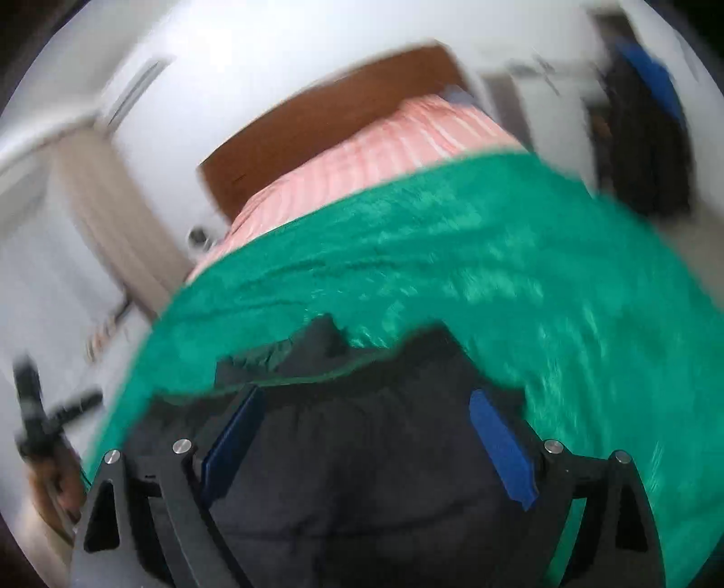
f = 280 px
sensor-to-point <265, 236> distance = 98.7 cm
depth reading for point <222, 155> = 158.1 cm
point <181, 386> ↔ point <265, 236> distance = 68.8 cm
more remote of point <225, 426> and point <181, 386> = point <181, 386>
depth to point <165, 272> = 199.6 cm
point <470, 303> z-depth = 29.6 cm
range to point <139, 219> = 176.3 cm
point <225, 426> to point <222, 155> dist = 213.1 cm
